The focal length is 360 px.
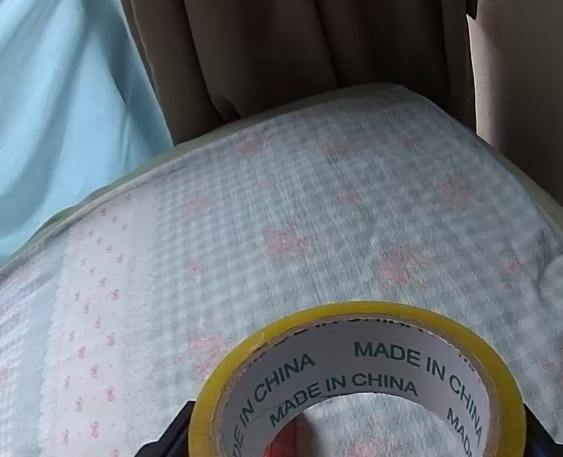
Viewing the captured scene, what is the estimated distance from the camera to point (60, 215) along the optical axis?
0.561 meters

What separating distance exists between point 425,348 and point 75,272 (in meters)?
0.460

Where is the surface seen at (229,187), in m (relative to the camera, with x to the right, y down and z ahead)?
(-0.066, -0.052, 0.443)

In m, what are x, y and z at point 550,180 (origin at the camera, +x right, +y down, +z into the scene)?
(0.414, -0.100, 0.448)

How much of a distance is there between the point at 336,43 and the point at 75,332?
56.5 cm

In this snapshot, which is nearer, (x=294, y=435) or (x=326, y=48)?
(x=294, y=435)

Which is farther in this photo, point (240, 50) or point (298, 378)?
point (240, 50)

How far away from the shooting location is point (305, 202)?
0.383 meters

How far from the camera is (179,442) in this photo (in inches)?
3.37

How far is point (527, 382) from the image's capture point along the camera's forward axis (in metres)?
0.179

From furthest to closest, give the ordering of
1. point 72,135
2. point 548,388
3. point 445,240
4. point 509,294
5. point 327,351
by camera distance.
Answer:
1. point 72,135
2. point 445,240
3. point 509,294
4. point 548,388
5. point 327,351

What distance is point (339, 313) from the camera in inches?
4.46

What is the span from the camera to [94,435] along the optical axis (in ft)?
0.829

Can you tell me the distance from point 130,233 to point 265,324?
25.5cm

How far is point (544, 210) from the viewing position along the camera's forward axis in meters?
0.269

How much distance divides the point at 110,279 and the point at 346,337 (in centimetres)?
36.0

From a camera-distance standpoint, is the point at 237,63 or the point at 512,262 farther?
the point at 237,63

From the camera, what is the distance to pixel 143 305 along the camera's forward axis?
0.346 meters

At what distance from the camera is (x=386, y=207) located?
34.5 cm

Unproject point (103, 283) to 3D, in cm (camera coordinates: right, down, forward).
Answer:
(-21.7, 5.4, 39.0)

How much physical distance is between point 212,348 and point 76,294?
0.230m

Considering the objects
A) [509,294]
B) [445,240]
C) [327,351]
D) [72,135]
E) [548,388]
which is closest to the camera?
[327,351]

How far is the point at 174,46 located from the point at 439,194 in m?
0.475
